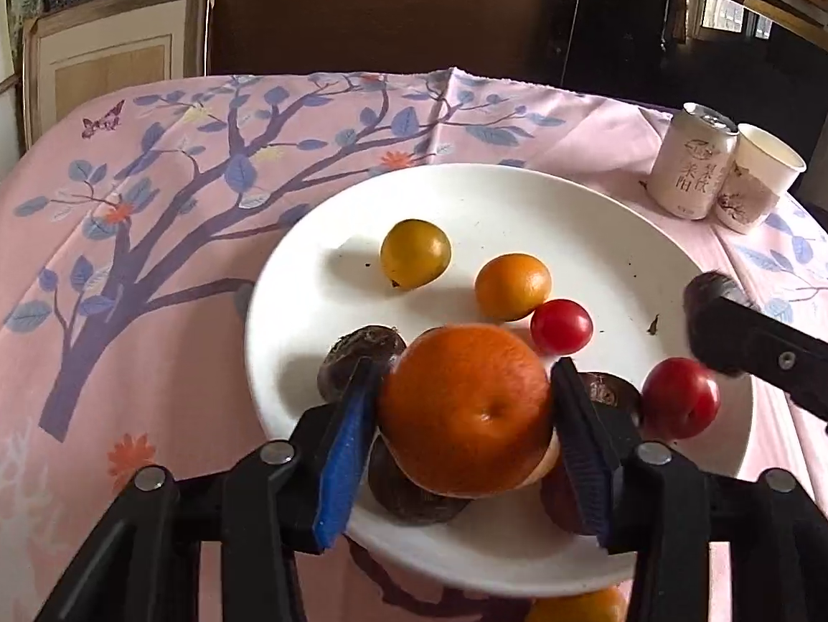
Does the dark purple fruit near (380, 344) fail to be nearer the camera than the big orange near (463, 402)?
Yes

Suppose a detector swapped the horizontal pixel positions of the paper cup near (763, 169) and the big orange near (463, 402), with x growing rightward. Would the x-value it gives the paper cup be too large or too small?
Too small

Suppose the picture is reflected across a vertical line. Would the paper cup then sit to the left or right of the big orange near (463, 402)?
Left

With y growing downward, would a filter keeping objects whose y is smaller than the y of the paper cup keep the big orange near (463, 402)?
No

